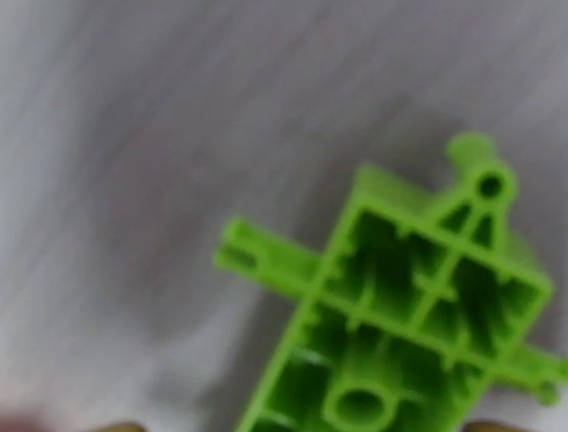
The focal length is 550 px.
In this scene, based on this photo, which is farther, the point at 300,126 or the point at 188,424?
the point at 188,424

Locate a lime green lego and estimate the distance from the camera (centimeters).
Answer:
(381, 356), 7.9 centimeters

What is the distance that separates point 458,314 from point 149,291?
2.38 inches

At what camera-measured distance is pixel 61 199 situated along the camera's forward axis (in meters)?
0.103

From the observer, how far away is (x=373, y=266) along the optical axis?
0.078m

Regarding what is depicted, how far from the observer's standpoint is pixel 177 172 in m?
0.096

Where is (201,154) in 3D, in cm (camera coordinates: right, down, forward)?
(-1.5, -1.1, 9.4)

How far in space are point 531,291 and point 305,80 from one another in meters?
0.048

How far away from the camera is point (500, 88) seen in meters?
0.080

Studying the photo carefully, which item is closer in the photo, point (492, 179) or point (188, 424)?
point (492, 179)

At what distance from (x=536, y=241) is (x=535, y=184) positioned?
1.0 cm

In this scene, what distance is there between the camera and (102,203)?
0.101 meters

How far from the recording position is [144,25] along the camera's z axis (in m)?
0.088

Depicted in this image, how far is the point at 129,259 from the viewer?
10.4 cm

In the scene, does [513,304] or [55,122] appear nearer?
[513,304]

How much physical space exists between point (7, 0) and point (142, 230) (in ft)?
0.181

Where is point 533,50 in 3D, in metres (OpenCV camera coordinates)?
(0.040, -0.026, 0.077)

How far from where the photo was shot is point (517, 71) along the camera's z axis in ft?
0.258
